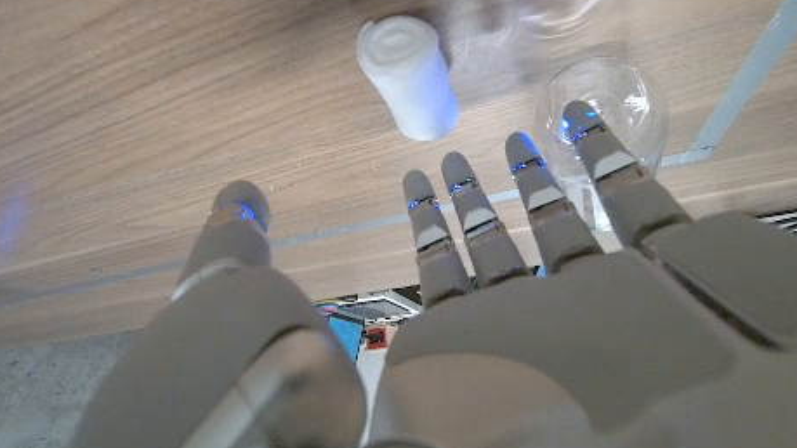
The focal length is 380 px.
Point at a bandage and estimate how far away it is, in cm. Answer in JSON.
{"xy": [407, 75], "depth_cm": 15.8}
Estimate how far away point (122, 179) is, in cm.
27.0
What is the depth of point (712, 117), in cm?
25.8
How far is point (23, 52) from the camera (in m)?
0.172
